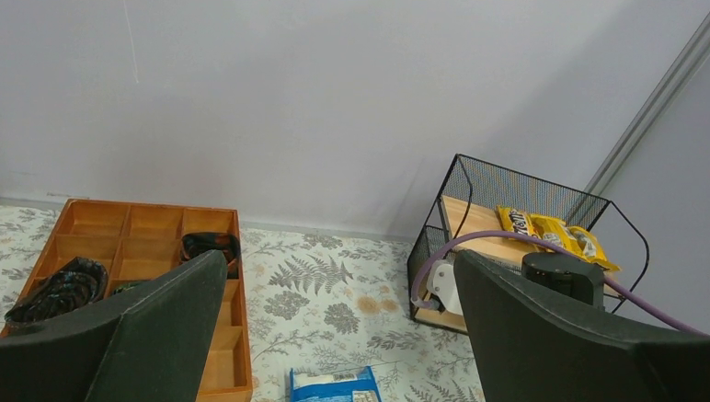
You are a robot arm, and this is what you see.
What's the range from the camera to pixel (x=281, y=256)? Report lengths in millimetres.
Approximately 709 millimetres

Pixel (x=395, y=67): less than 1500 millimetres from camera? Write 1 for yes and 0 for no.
1

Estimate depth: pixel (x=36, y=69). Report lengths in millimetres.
Approximately 548 millimetres

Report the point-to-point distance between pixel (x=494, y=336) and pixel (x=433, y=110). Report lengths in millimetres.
Approximately 654 millimetres

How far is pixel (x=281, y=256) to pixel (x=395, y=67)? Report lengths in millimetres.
Approximately 381 millimetres

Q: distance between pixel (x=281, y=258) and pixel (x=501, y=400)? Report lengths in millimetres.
Approximately 621 millimetres

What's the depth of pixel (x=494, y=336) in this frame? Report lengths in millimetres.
Approximately 112 millimetres

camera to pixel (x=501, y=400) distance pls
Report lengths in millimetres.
Approximately 108 millimetres

